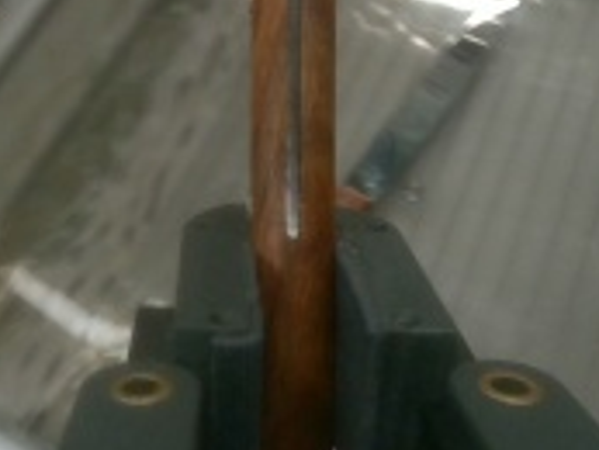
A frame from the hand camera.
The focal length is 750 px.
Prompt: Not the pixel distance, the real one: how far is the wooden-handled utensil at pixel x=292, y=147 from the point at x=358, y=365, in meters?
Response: Around 0.030 meters, point to point.

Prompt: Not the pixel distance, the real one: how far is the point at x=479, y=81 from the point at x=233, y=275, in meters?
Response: Around 0.216 meters, point to point.

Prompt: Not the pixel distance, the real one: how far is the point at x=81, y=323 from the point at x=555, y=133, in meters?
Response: Around 0.175 meters, point to point.

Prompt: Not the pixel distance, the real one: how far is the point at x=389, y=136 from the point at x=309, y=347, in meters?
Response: Around 0.187 meters, point to point.

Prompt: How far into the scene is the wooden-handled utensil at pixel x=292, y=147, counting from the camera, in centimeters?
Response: Somewhere near 9.6 centimeters.

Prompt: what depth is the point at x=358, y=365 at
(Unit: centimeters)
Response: It's 8.1 centimeters away.

